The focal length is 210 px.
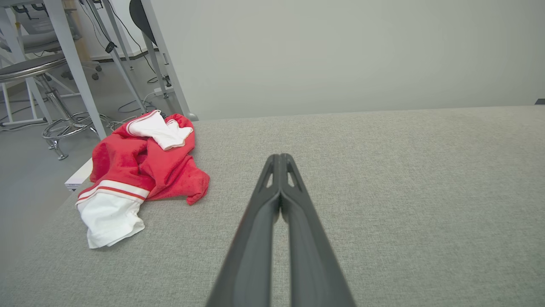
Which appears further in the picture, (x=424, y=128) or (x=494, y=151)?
(x=424, y=128)

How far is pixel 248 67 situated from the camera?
0.63 m

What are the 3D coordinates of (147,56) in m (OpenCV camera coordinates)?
(-1.589, -1.153, 2.617)

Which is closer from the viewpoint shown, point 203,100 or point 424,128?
point 424,128

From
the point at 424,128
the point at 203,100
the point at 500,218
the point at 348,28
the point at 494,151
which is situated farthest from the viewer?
the point at 203,100

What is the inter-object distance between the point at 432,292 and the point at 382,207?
9.2 centimetres

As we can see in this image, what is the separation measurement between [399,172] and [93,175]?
467 millimetres

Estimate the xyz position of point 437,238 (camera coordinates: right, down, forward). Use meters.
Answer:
(0.175, 0.098, 0.212)

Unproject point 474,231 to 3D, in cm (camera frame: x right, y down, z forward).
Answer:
(21.9, 9.2, 21.3)

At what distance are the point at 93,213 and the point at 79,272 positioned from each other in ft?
0.22

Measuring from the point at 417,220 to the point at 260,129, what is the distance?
28.8 cm

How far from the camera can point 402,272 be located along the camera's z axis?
0.19 meters

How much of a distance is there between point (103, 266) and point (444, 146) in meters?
0.49

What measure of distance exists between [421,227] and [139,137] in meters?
0.44

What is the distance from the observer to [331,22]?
1.742ft

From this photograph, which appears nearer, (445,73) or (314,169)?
(314,169)

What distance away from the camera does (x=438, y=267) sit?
19.3cm

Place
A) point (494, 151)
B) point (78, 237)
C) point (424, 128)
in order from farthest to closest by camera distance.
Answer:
point (424, 128)
point (494, 151)
point (78, 237)

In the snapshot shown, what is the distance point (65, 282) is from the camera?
21.6 centimetres

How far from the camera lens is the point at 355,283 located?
19.1 cm

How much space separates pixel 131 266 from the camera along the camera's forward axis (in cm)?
22.3

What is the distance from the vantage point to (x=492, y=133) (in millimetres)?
345

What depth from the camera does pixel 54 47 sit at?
1696 mm
